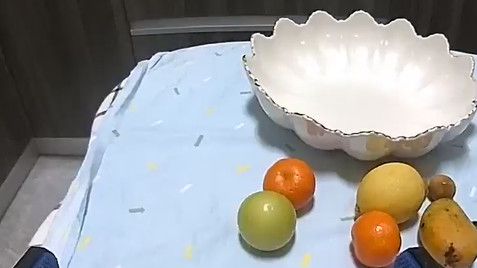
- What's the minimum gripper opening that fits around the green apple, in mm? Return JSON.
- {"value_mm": 45}
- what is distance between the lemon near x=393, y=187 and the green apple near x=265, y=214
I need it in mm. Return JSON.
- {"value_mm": 108}
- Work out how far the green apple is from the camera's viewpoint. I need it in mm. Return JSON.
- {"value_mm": 303}
